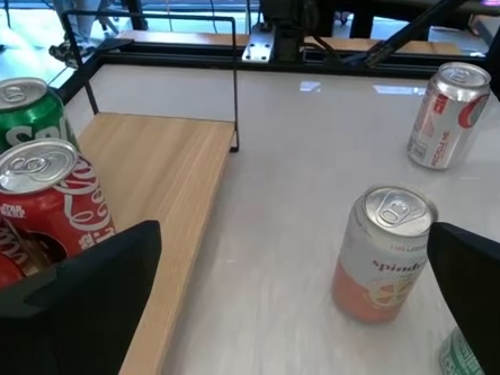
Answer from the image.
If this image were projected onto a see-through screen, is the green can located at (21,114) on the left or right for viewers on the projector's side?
Left
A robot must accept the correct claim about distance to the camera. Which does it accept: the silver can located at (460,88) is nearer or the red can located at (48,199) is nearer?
The red can is nearer
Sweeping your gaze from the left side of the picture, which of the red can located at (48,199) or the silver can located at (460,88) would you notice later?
The silver can
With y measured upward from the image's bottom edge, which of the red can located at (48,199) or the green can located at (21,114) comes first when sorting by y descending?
The green can
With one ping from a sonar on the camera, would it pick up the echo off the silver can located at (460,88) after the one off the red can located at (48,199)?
Yes
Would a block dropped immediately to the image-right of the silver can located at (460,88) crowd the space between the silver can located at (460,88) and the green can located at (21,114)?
No
